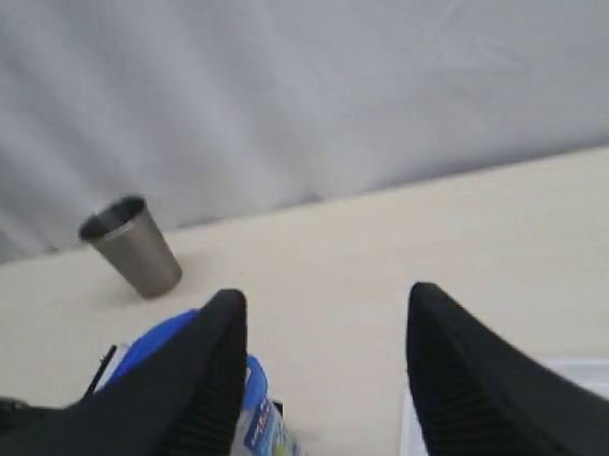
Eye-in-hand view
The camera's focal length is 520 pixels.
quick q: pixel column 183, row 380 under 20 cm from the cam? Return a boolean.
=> true
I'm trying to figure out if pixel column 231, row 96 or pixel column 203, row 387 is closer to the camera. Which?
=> pixel column 203, row 387
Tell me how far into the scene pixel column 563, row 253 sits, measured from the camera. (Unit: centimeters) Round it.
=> 51 cm
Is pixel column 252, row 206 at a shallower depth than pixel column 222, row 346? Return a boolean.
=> false
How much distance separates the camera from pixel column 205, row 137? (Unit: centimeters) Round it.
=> 71 cm
